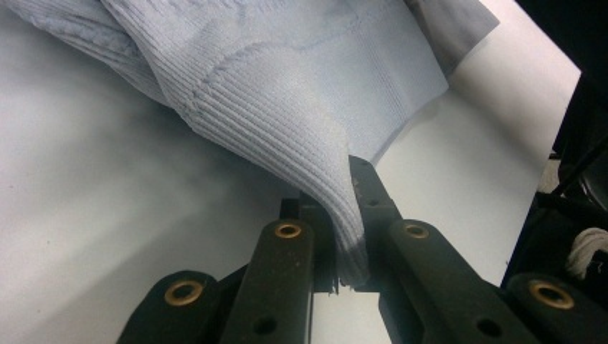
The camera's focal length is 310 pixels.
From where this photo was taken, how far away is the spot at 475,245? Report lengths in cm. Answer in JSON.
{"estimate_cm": 17}

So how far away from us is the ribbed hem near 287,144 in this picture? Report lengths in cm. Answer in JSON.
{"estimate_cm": 8}

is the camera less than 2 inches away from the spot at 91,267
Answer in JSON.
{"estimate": false}

